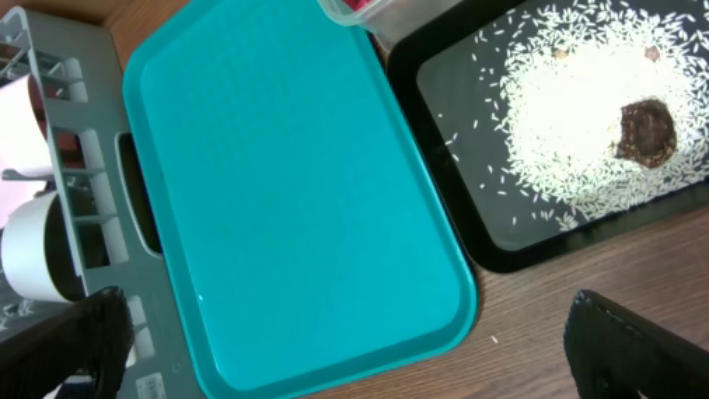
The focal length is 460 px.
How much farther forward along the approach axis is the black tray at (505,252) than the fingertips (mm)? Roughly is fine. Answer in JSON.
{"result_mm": 204}
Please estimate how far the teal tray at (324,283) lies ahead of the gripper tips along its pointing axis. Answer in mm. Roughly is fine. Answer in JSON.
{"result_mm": 248}
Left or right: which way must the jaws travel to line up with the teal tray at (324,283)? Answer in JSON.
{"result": "left"}
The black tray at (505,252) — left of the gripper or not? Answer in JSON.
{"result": false}
